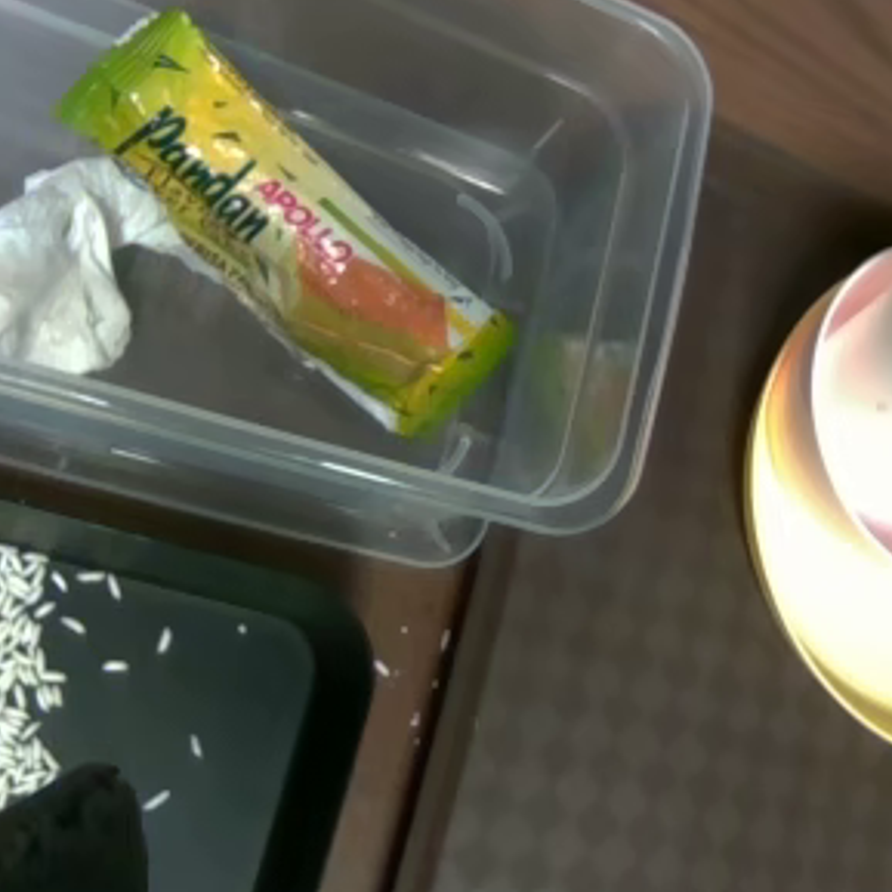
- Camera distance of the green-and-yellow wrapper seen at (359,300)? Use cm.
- 29.9 centimetres
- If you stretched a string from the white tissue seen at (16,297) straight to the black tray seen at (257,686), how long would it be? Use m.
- 0.123 metres
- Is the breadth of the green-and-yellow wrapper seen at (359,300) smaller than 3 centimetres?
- nope
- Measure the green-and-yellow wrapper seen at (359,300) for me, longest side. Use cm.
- 13.3 centimetres
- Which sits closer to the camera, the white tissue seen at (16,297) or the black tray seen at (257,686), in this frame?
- the white tissue
